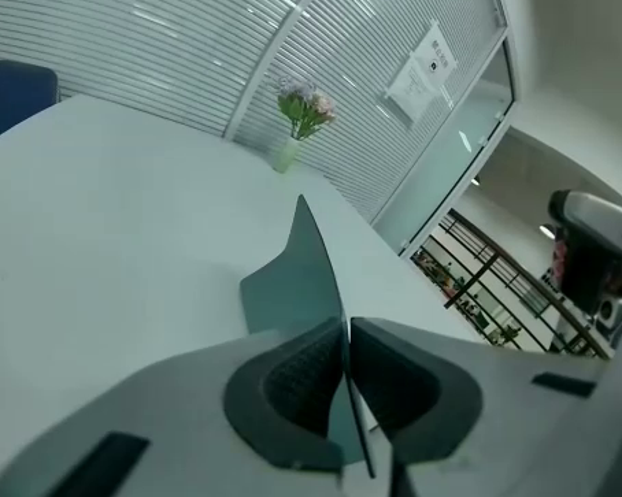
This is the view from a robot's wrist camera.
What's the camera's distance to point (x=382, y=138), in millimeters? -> Roughly 938mm from the viewpoint.
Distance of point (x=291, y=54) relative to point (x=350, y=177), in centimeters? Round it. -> It comes to 66cm.
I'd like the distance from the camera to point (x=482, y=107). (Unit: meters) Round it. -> Roughly 1.06m.
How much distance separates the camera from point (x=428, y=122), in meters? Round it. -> It's about 0.95m away.
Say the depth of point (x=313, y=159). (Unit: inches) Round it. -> That's 35in.
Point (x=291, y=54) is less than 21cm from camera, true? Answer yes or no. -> no
